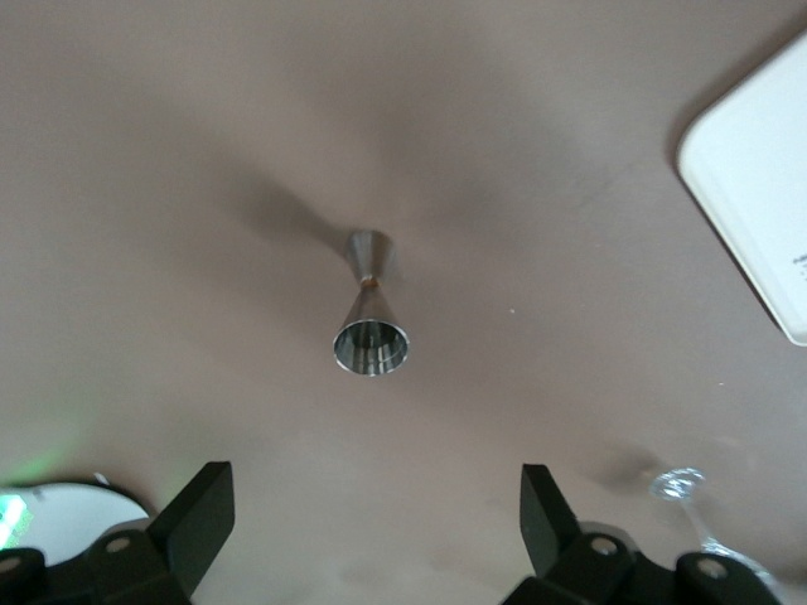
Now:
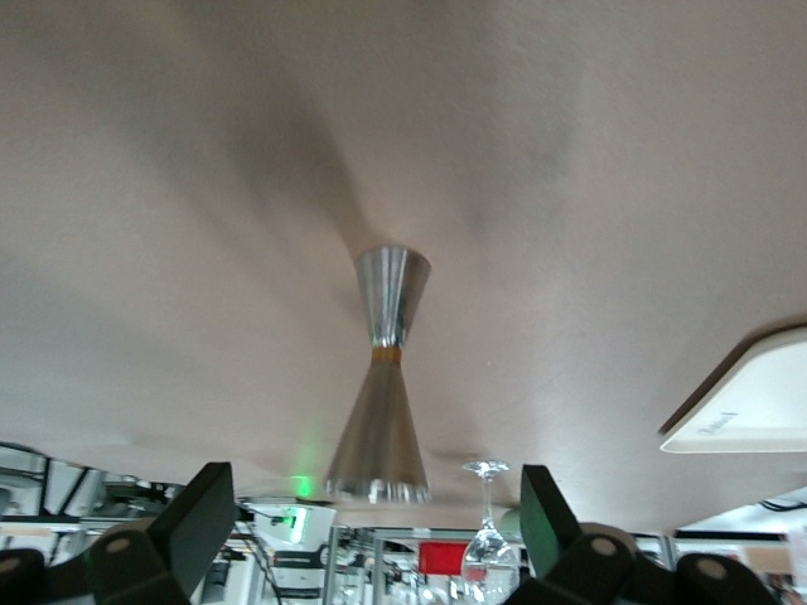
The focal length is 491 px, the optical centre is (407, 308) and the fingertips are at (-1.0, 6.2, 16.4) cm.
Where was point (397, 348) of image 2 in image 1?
[376, 281]
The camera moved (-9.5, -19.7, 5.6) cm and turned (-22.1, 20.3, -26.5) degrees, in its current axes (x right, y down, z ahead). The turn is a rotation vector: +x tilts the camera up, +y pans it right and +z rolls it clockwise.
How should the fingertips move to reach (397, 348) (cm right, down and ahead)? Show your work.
Same point in image 1: (376, 281)
Lens distortion: small
Without the rotation = (376, 281) rotated by (22.1, -20.3, 26.5) degrees = (249, 10)
Disparity in y = 10 - 348 = -338 px
Pixels from centre = 10 - 308 = -298 px
Depth = (focal length × move down - pixels from centre × move ahead) / disparity = (491 × (-19.7) - (-298) × 5.6) / (-338) = (-9672.7 - (-1668.8)) / (-338) = -8003.9 / (-338) = 23.7 cm
Right of the camera = (x - centre x) × depth / focal length = (397 - 407) × 23.7 / 491 = -0.5 cm
Down from the camera = (y - centre y) × depth / focal length = (348 - 308) × 23.7 / 491 = 1.9 cm
From the fingertips = (right, down, depth) - fingertips = (-0.5, 1.9, 23.7) - (-1.0, 6.2, 16.4) = (0.5, -4.3, 7.3) cm
Is that point where the fingertips would close? no
